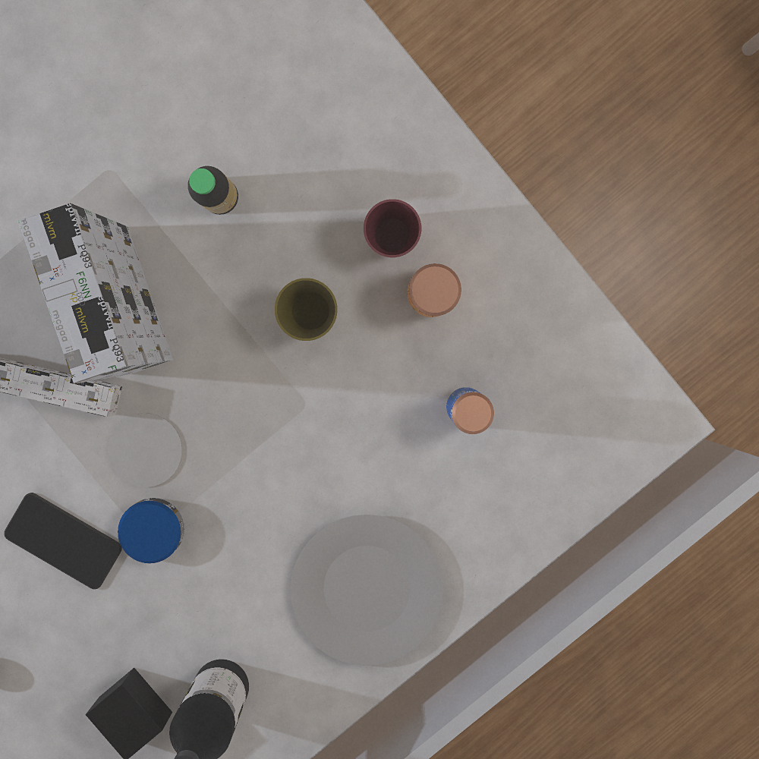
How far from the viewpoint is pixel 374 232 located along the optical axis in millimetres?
1561

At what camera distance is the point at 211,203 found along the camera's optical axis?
57.35 inches

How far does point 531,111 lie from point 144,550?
1369 millimetres

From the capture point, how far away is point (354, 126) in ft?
5.139

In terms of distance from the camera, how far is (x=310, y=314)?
157.3 cm

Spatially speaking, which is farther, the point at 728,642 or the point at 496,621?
the point at 728,642

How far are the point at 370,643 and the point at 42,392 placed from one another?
21.92 inches

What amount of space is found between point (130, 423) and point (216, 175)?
0.370 m

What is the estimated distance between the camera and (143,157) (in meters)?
1.569

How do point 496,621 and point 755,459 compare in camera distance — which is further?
point 496,621

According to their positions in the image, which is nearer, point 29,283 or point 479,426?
point 479,426

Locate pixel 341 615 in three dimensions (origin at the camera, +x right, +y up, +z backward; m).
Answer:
(-0.052, -0.324, -1.590)

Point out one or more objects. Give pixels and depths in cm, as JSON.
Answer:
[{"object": "phone", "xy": [62, 540], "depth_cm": 158.3}, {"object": "bottle", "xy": [212, 190], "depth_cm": 143.1}]

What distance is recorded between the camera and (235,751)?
1.602m

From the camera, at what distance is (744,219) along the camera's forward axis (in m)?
2.471

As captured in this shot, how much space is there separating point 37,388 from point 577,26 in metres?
1.477

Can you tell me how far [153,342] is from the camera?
148.5 centimetres

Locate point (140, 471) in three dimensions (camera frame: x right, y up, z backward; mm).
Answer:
(-327, -126, -1582)
